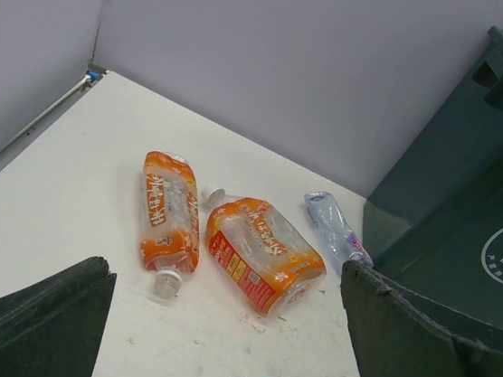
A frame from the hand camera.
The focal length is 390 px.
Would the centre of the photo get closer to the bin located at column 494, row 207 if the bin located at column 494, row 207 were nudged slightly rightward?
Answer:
No
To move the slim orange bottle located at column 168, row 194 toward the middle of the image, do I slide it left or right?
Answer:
Right
